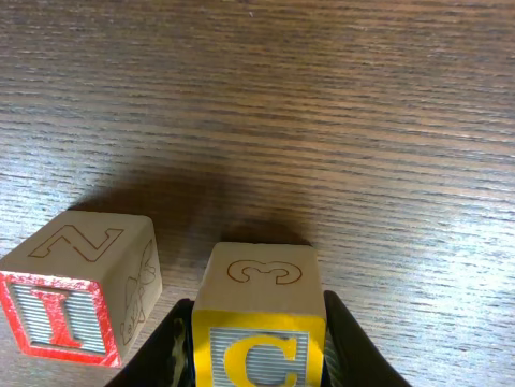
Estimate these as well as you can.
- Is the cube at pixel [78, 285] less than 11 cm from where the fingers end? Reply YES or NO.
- YES
